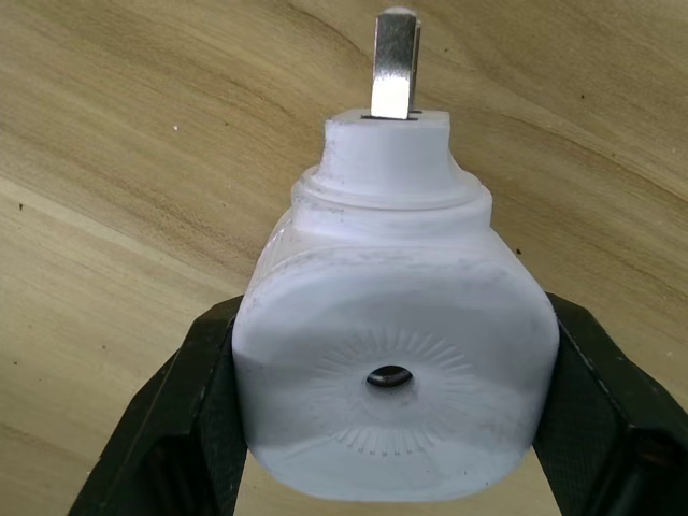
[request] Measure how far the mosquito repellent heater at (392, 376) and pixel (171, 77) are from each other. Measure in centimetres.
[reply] 9.0 cm
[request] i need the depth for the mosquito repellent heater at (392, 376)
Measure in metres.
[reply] 0.076 m
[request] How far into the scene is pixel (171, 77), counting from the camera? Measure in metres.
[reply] 0.104 m
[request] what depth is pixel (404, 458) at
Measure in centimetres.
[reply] 7.8 cm
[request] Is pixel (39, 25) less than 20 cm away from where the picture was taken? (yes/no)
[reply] yes
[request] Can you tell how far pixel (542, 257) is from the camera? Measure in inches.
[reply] 4.7 in
